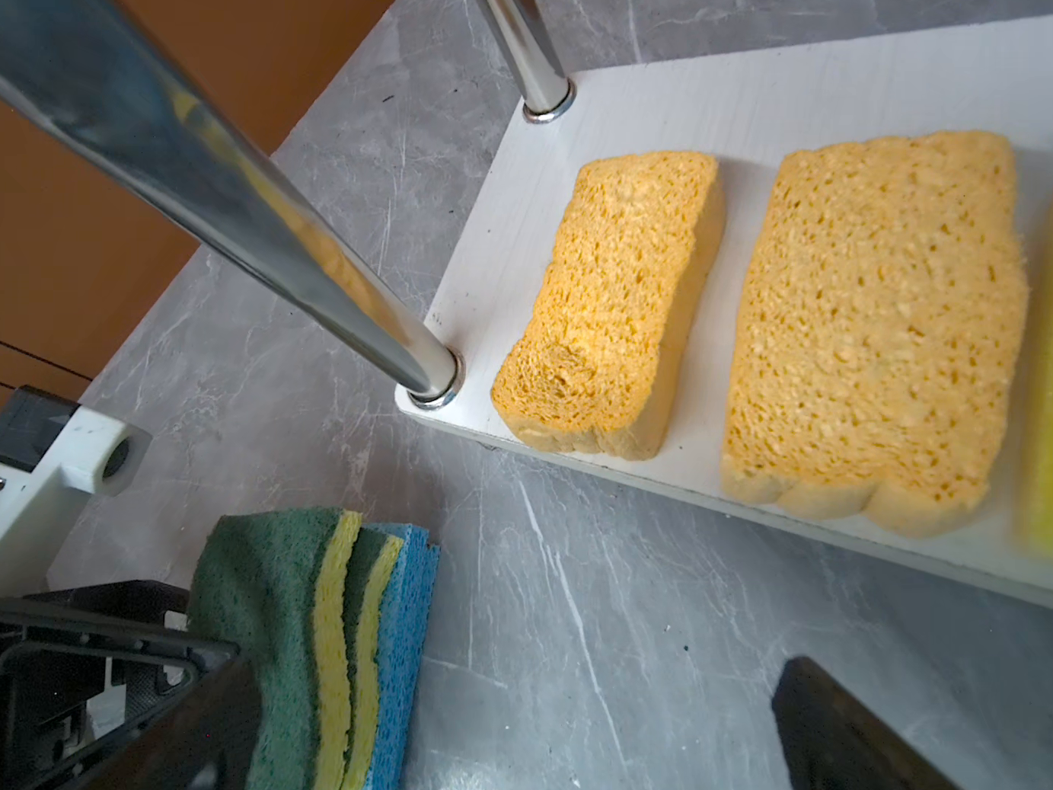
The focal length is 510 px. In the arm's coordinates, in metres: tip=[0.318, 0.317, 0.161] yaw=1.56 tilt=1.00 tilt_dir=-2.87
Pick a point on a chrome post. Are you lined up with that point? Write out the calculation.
Chrome post: at (10, 11)
Going straight down, the gripper lands at: (656, 677)
Offset right in the image ~ -0.073 m
Offset up in the image ~ 0.110 m
Image right, in the arm's axes = (cos(yaw), sin(yaw)) = (cos(1.56), sin(1.56)) = (0.011, 1.000)
Image up, in the arm's axes = (-sin(yaw), cos(yaw)) = (-1.000, 0.011)
Move = offset right * image right + offset up * image up = -0.073 * (0.011, 1.000) + 0.110 * (-1.000, 0.011) = (-0.111, -0.072) m
Target = tip + move = (0.318, 0.317) + (-0.111, -0.072) = (0.207, 0.245) m
Distance to move = sqrt((-0.111)**2 + (-0.072)**2) = 0.132 m
Lined up (within 0.02 m)? 0.132 >= 0.02, so no
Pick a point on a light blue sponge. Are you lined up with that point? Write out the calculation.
Light blue sponge: at (411, 585)
Going straight down, the gripper lands at: (656, 677)
Offset right in the image ~ -0.109 m
Offset up in the image ~ 0.038 m
Image right, in the arm's axes = (cos(yaw), sin(yaw)) = (cos(1.56), sin(1.56)) = (0.011, 1.000)
Image up, in the arm's axes = (-sin(yaw), cos(yaw)) = (-1.000, 0.011)
Move = offset right * image right + offset up * image up = -0.109 * (0.011, 1.000) + 0.038 * (-1.000, 0.011) = (-0.039, -0.109) m
Target = tip + move = (0.318, 0.317) + (-0.039, -0.109) = (0.279, 0.208) m
Distance to move = sqrt((-0.039)**2 + (-0.109)**2) = 0.116 m
Lined up (within 0.02 m)? 0.116 >= 0.02, so no
